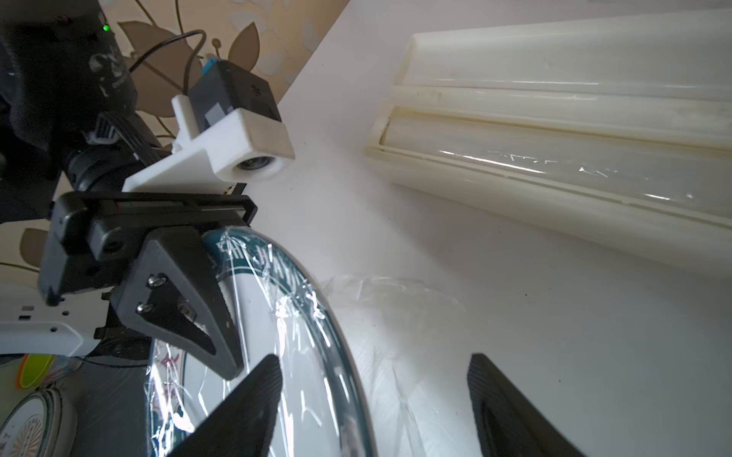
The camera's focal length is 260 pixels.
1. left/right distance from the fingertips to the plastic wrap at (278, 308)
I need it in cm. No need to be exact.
4 centimetres to the left or so.
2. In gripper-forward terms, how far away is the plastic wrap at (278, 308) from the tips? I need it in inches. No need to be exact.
1 inch in the pointing direction.
